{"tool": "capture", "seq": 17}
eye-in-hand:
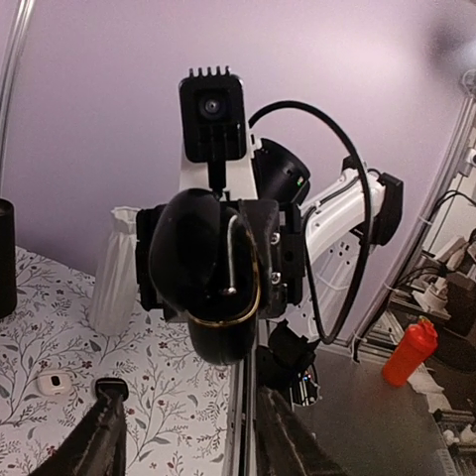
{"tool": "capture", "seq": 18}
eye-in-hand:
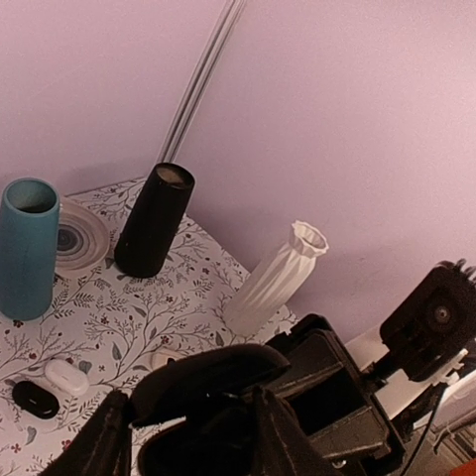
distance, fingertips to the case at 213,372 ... 15 mm.
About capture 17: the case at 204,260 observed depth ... 89 mm.
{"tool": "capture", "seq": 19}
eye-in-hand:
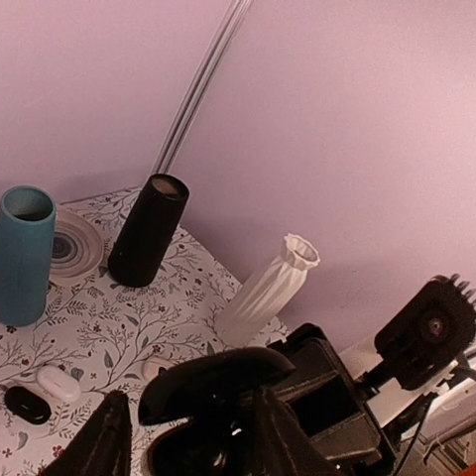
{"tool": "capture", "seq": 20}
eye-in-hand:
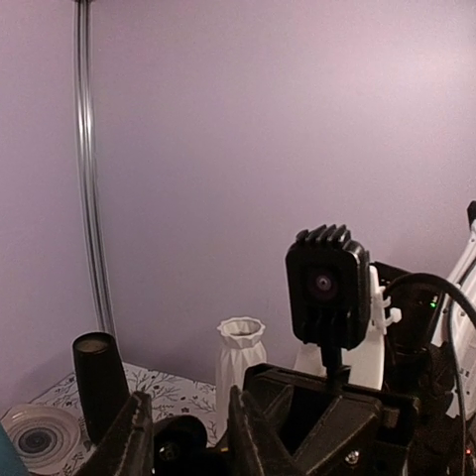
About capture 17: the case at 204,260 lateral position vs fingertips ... Right: 4 mm.
